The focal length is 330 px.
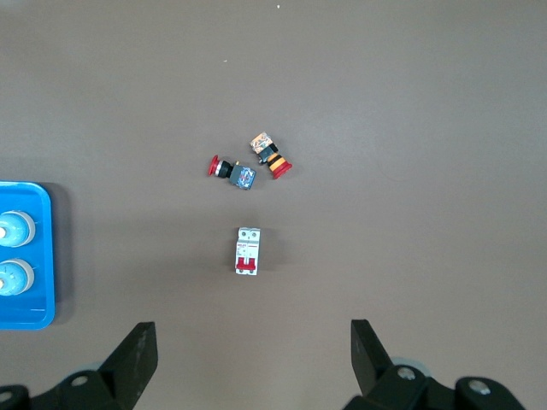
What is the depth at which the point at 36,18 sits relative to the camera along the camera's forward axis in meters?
0.553

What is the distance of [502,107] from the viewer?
1.894ft

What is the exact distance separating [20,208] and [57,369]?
1.021ft

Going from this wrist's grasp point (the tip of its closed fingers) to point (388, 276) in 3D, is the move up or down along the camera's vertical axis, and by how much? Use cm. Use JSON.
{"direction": "down", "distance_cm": 7.0}

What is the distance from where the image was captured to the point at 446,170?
58.9 centimetres

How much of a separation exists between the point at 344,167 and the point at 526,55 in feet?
1.206

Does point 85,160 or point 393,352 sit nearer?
point 85,160

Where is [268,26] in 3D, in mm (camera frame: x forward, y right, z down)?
(559, -11, -307)

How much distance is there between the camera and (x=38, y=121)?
571 mm

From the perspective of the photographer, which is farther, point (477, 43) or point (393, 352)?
point (393, 352)

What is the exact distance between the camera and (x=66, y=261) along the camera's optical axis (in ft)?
1.969

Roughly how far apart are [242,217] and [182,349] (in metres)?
0.278

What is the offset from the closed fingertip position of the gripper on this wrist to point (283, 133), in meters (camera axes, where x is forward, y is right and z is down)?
(0.416, 0.025, -0.187)

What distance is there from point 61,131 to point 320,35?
1.571ft

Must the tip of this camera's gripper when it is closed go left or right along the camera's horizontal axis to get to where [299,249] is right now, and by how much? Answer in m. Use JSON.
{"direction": "right", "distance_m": 0.055}

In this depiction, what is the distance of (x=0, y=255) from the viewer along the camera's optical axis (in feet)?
1.952

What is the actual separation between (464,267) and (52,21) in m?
0.844

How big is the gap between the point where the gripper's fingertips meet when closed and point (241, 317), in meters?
0.478

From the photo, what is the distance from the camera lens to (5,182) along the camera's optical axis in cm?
55.4

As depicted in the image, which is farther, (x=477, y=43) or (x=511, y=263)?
(x=511, y=263)

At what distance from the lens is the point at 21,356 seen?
0.619 m

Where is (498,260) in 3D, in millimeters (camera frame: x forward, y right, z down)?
(608, 414, 101)

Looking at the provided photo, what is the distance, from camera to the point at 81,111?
0.570 metres

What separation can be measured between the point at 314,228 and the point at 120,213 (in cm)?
35.1

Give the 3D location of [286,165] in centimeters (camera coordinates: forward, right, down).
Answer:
(55.9, 1.9, -6.9)
